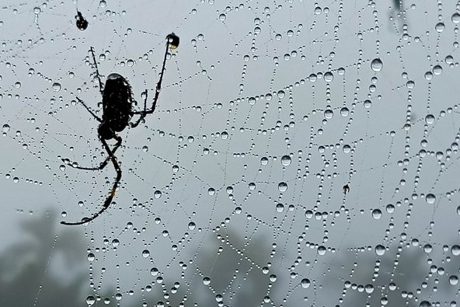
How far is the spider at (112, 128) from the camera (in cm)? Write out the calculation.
Edges: (167, 34), (100, 214)
Physical size ≈ 9.3 cm
Size in pixels = √((167 - 100)² + (214 - 34)²) = 192 px
Focal length ≈ 900 px
Depth = focal length × physical size / size in pixels = 900 × 9.3 / 192 = 43.6 cm
